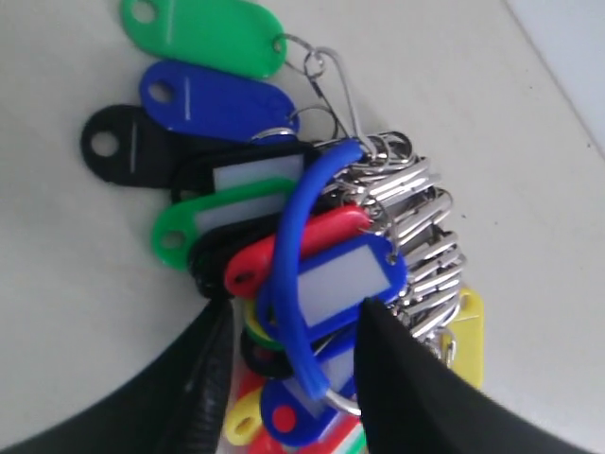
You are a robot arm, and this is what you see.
Query: What is the depth value of the spot at (504, 424)? Answer in a sentence.
Result: Along the camera's viewing axis, the spot at (504, 424) is 2.6 inches out.
Query: If I'm looking through this camera, how far away is the spot at (335, 193)? Answer in a sentence.
Result: The distance between the lens and the spot at (335, 193) is 5.5 inches.
Query: Calculate the distance from the spot at (504, 424) to the spot at (85, 334). Answer in a sentence.
Result: Measured point to point, the spot at (504, 424) and the spot at (85, 334) are 4.1 inches apart.
Query: Calculate the distance from the spot at (106, 125) to the spot at (335, 193). Answer in a sentence.
Result: distance from the spot at (106, 125) to the spot at (335, 193) is roughly 2.6 inches
Query: Tell me the distance from the viewpoint to the spot at (301, 144). Answer in a sentence.
Result: The distance from the camera to the spot at (301, 144) is 5.5 inches.
Query: Which is closer to the camera if you compare the spot at (37, 136) and the spot at (354, 256)? Answer in a sentence.
Result: Between the spot at (354, 256) and the spot at (37, 136), the nearer to the camera turns out to be the spot at (37, 136).
Query: Find the distance between the spot at (106, 125) and the camera. Answer in a sentence.
Result: In this image, the depth of the spot at (106, 125) is roughly 4.8 inches.
Query: For this image, determine the depth of the spot at (85, 334). Answer in a sentence.
Result: The spot at (85, 334) has a depth from the camera of 4.9 inches.
